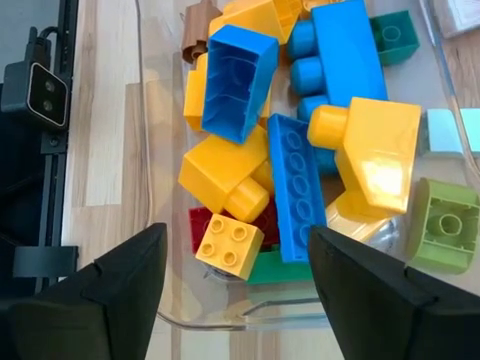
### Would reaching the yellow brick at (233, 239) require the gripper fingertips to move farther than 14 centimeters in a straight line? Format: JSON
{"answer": false}

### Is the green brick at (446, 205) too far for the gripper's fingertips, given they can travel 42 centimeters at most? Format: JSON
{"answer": false}

